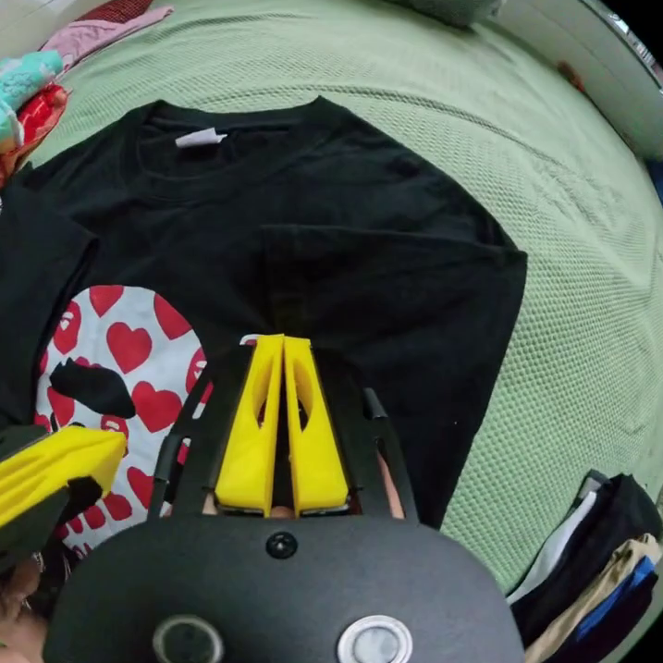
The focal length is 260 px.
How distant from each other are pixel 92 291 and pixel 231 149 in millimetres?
165

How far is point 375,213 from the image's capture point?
0.180m

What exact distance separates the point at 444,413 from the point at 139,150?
0.347m

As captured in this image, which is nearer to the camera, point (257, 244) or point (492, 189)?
point (257, 244)

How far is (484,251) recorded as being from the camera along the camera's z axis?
17.9cm

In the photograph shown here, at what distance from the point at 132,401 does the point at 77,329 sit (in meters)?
0.081

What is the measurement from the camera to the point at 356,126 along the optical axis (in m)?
0.185

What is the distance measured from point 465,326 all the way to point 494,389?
60 mm

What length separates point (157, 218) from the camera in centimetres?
16.0

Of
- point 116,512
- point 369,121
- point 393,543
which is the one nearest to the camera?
point 393,543

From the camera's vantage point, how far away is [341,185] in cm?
18.0

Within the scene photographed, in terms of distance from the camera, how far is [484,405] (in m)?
0.172

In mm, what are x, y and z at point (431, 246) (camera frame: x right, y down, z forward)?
(73, -61, 176)

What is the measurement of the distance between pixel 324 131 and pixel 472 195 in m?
0.139

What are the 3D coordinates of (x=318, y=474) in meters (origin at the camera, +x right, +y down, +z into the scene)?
(-0.003, 0.038, 0.062)

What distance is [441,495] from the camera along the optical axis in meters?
0.158

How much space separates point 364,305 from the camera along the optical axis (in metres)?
0.172

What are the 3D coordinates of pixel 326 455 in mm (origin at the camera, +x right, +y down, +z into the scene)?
(-1, 35, 68)

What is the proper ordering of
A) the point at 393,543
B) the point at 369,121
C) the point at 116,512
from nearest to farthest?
the point at 393,543 < the point at 116,512 < the point at 369,121

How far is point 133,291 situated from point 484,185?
1.043 feet

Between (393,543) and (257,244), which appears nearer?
(393,543)

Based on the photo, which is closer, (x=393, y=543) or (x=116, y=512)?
(x=393, y=543)

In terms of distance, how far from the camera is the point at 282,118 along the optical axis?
18.0 centimetres
